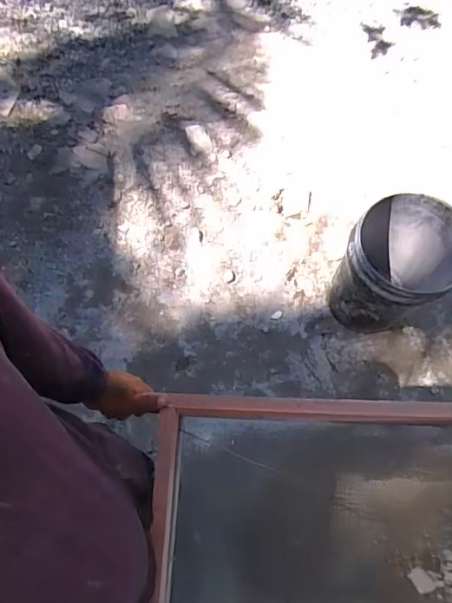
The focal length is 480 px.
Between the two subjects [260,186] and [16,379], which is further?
[260,186]

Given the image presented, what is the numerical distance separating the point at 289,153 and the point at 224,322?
69.9cm

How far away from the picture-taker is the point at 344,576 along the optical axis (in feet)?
4.069

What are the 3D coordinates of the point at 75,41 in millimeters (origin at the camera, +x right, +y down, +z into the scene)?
(-578, -991, 1879)

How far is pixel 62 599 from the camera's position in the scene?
28.2 centimetres

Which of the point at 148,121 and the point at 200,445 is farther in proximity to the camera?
the point at 148,121

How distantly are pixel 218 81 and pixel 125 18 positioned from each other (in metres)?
0.437

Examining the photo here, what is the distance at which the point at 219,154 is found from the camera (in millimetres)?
1792

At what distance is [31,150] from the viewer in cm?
171.3

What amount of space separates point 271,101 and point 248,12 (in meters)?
0.398

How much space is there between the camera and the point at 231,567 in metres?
1.300

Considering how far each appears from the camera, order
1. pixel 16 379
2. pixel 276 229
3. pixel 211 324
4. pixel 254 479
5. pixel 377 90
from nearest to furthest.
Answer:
pixel 16 379 < pixel 254 479 < pixel 211 324 < pixel 276 229 < pixel 377 90

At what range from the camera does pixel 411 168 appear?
1.838 metres

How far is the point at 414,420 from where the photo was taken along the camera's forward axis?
0.706m

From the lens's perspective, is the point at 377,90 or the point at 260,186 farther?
the point at 377,90

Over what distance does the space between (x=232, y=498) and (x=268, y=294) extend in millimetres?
657

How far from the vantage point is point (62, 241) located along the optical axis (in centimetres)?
163.4

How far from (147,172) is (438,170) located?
40.76 inches

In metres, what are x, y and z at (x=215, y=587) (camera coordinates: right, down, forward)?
(-0.029, 0.778, 1.274)

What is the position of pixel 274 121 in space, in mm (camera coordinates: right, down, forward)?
(178, -674, 1895)

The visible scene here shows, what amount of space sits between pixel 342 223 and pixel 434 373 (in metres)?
0.589

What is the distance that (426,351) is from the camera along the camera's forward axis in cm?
161.0

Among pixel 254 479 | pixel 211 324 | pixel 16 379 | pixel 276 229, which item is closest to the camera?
pixel 16 379
